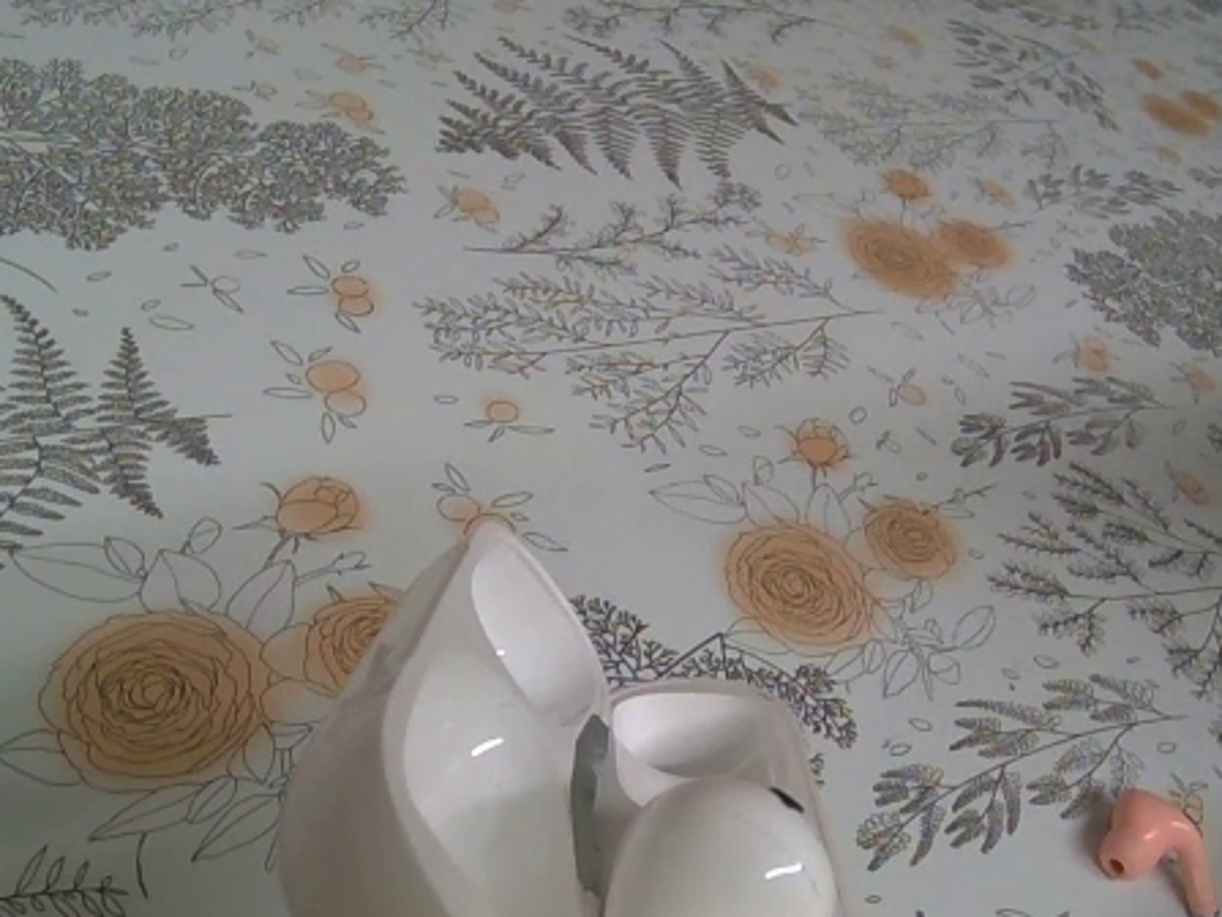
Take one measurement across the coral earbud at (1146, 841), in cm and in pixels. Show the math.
Actual span ≈ 2.5 cm
Endpoints: (1111, 825), (1210, 871)
Apparent span = √((1210 − 1111)² + (871 − 825)²) = 109 px
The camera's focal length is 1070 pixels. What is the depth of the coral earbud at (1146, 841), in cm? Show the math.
Distance = focal length × actual span / apparent span = 1070 × 2.5 / 109 = 24.5 cm
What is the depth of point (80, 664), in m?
0.203
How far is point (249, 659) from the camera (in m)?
0.214
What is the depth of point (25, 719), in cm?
19.4
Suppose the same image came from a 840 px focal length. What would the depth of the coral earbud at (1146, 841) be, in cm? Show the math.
Distance = focal length × actual span / apparent span = 840 × 2.5 / 109 = 19.3 cm
